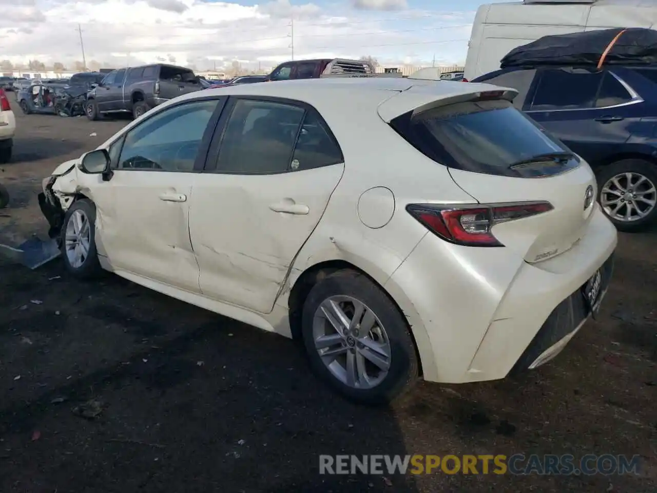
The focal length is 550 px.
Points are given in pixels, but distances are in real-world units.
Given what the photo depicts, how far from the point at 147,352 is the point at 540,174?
2.58 metres

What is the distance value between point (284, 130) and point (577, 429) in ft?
7.32

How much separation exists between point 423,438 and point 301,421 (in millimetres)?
623

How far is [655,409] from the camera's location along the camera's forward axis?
2881 millimetres

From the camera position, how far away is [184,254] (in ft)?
11.9

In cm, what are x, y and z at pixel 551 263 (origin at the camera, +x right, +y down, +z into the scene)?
(108, 8, 264)

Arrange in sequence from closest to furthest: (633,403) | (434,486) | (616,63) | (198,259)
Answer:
(434,486) < (633,403) < (198,259) < (616,63)

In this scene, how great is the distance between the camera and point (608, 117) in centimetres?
589

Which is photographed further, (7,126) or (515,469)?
(7,126)

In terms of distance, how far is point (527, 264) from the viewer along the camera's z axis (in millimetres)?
2520

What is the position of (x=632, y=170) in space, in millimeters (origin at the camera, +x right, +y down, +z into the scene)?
(3213, -807, 5789)

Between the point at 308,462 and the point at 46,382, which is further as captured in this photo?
the point at 46,382

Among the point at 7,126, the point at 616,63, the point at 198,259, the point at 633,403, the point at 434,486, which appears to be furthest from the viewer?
the point at 7,126

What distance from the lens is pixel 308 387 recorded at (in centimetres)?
313

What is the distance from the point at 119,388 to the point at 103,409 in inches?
8.0

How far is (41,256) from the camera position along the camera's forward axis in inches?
199

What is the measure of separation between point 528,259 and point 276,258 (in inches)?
52.5

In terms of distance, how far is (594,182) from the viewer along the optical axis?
309cm

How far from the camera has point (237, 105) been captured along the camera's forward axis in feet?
11.4

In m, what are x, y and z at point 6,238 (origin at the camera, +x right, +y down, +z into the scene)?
(-3.42, -0.09, 5.81)

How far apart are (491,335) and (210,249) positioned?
5.84 feet

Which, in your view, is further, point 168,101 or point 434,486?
point 168,101

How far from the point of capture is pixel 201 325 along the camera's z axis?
3877mm
